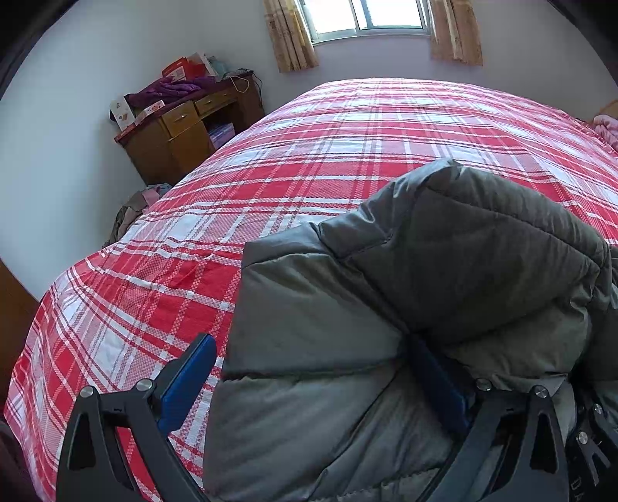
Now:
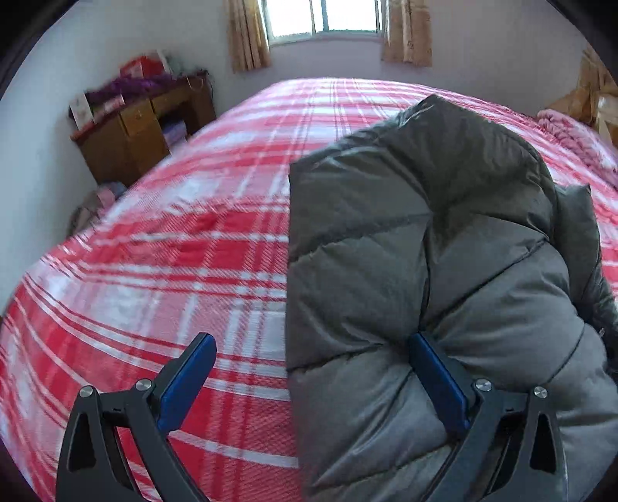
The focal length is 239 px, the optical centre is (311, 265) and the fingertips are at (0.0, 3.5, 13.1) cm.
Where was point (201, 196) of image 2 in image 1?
[191, 237]
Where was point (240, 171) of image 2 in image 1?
[239, 203]
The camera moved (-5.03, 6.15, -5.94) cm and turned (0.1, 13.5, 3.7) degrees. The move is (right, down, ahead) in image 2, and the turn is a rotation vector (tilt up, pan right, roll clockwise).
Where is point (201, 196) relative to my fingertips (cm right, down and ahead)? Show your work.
Same point in image 1: (191, 237)
Lens distortion: significant, but it mostly cancels in the depth
Without the rotation = (191, 237) rotated by (-0.1, -13.5, -3.7) degrees = (107, 244)
Shift in x = 107 - 201 = -94 px
Pixels from centre = 107 - 311 = -204 px
Depth = (focal length * move right - pixels from centre * move ahead) / shift = (239 * (-5.03) - (-204) * (-5.94)) / (-94) = (-1202.17 - 1211.76) / (-94) = -2413.93 / (-94) = 25.7 cm
Right of the camera ~ -13.2 cm
Down from the camera ~ -8.2 cm
Offset = (right, down, depth) - fingertips = (-13.2, -8.2, 25.7) - (0.0, 3.5, 13.1) = (-13.2, -11.7, 12.6) cm
If I closed now, would that point be between the fingertips? no
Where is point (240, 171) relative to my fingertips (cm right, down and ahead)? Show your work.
Same point in image 1: (239, 203)
Lens distortion: small
Without the rotation = (239, 203) rotated by (-0.1, -13.5, -3.7) degrees = (167, 204)
Shift in x = 167 - 240 = -73 px
Pixels from centre = 167 - 311 = -144 px
Depth = (focal length * move right - pixels from centre * move ahead) / shift = (239 * (-5.03) - (-144) * (-5.94)) / (-73) = (-1202.17 - 855.36) / (-73) = -2057.53 / (-73) = 28.2 cm
Right of the camera ~ -9.1 cm
Down from the camera ~ -12.2 cm
Offset = (right, down, depth) - fingertips = (-9.1, -12.2, 28.2) - (0.0, 3.5, 13.1) = (-9.1, -15.7, 15.1) cm
If I closed now, would that point be between the fingertips? no
